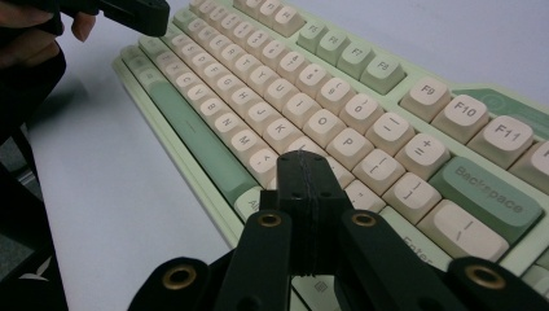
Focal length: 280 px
Give your best guess for how wide the green spacebar @ <227, 172> is. No need to be exact. Tell me briefly. Measured across, the green spacebar @ <227, 172> comes to 18 millimetres.
What's the camera's distance to the keyboard @ <258, 84>? No need to be exact. Tell me briefly. In this image, the depth of the keyboard @ <258, 84> is roughly 180 millimetres.
what is distance of the green spacebar @ <227, 172> to the camera
No need to be exact. Tell me briefly. The green spacebar @ <227, 172> sits 152 millimetres from the camera.
